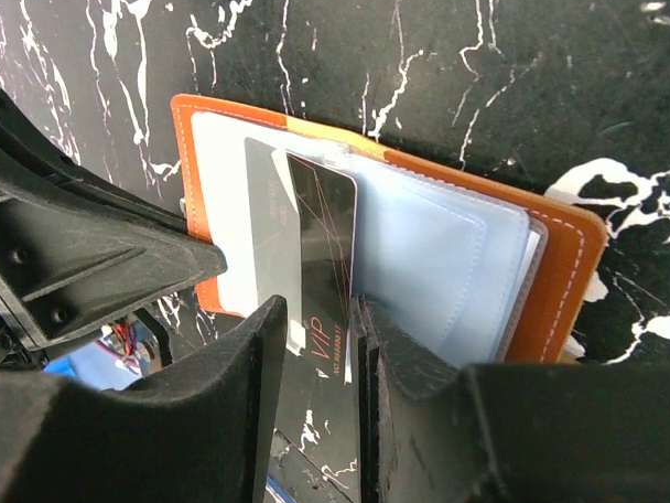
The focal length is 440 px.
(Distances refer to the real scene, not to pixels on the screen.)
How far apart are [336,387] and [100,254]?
0.12 m

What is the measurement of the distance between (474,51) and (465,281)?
0.183 feet

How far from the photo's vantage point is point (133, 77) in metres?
0.21

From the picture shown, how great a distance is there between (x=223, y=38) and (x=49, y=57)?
17.7 cm

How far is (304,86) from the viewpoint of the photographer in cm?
13.9

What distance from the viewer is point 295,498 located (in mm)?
289

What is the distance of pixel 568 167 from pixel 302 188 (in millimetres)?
75

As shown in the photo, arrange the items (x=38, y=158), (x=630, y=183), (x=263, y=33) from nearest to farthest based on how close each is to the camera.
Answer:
1. (x=630, y=183)
2. (x=263, y=33)
3. (x=38, y=158)

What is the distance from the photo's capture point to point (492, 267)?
106 mm

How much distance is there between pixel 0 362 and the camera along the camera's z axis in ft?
0.55

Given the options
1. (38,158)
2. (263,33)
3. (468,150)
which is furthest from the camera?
(38,158)

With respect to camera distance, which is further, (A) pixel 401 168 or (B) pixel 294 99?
(B) pixel 294 99

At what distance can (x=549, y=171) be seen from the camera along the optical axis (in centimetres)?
10.0

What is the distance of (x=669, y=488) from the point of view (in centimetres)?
2.8

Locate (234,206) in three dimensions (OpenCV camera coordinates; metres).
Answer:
(-0.039, -0.017, 0.170)

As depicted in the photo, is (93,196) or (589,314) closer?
(589,314)

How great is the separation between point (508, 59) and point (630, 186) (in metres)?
0.04

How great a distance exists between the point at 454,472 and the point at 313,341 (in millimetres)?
131

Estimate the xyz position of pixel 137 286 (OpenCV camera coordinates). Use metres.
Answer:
(-0.087, 0.015, 0.190)

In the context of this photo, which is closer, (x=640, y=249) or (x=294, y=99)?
(x=640, y=249)

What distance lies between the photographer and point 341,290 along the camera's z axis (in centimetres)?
14.4

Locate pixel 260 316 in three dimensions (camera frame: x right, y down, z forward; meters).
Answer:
(-0.021, 0.018, 0.121)

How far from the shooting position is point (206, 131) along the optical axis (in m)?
0.16
